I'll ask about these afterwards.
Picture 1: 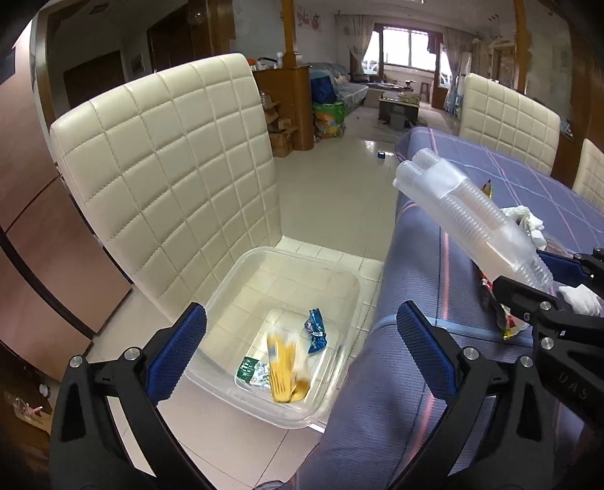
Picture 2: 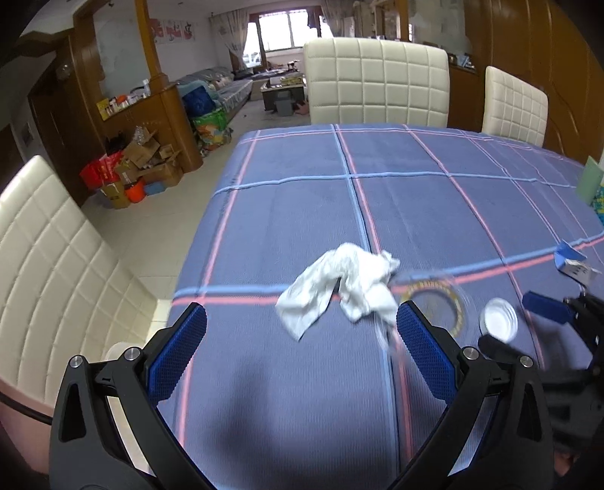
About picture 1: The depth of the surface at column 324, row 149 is 2.24 metres.
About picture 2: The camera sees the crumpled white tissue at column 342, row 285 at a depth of 0.16 metres.
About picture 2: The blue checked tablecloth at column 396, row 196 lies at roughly 0.26 metres from the camera.
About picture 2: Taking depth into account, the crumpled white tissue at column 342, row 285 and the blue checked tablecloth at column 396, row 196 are 0.15 metres apart.
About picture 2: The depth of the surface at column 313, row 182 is 0.29 metres.
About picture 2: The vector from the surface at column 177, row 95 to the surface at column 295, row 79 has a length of 1.72 metres.
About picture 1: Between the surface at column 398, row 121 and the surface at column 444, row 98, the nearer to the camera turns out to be the surface at column 398, row 121.
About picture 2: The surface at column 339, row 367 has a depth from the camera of 0.14 metres.
